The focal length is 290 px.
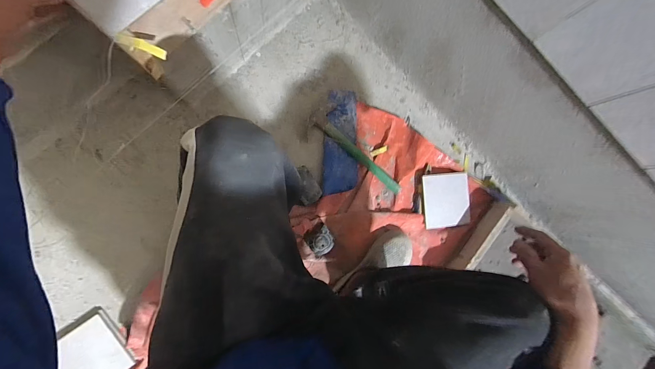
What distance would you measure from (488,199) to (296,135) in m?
0.59

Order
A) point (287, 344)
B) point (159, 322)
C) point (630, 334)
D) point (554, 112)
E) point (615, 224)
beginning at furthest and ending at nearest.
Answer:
1. point (630, 334)
2. point (615, 224)
3. point (554, 112)
4. point (287, 344)
5. point (159, 322)

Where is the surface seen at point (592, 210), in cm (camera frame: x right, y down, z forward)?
(65.2, 6.4, 71.8)

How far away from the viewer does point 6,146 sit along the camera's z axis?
301mm

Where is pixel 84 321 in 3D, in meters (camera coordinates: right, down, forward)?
(-0.585, 0.330, 0.701)

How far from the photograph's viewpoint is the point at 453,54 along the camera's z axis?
0.67m

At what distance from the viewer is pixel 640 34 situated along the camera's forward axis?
38.6 cm

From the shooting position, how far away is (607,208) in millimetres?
672

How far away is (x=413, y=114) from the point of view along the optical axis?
0.86 m

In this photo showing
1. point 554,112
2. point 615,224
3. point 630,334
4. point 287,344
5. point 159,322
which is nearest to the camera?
point 159,322

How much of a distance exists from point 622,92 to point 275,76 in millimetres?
727

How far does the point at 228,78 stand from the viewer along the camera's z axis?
30.60 inches

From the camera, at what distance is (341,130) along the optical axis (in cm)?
81.2

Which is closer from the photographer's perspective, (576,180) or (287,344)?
(287,344)

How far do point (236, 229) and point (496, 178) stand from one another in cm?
83.2

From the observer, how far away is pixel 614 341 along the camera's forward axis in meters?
0.93

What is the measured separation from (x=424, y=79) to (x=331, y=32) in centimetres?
29.9

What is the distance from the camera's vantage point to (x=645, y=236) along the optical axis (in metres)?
0.62

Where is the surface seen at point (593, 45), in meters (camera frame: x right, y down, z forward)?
(0.400, -0.209, 0.438)

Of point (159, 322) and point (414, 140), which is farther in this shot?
point (414, 140)

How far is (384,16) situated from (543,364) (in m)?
0.75

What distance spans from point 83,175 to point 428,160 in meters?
0.92

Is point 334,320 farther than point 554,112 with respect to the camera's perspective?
No
